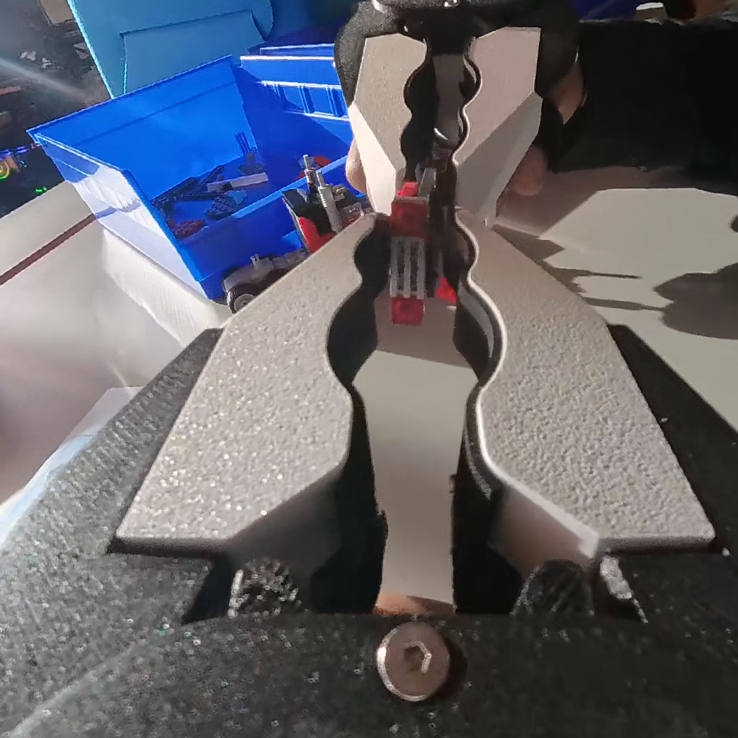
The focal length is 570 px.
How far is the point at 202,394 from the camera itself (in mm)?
86

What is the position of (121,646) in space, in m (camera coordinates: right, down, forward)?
(-0.023, 0.025, 0.062)

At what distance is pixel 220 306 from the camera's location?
0.386 meters

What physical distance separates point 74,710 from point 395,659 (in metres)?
0.027

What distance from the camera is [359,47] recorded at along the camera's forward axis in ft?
0.657

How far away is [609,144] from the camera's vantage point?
0.287m

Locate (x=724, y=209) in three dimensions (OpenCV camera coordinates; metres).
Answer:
(0.209, -0.095, 0.307)

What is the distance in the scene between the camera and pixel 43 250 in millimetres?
561

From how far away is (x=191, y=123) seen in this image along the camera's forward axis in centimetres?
58.3

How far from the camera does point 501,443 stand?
0.077m

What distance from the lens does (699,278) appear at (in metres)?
0.273

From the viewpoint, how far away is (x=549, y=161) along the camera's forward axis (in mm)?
207

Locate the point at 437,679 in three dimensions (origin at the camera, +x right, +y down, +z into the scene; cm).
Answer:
(0.7, 2.6, 5.5)
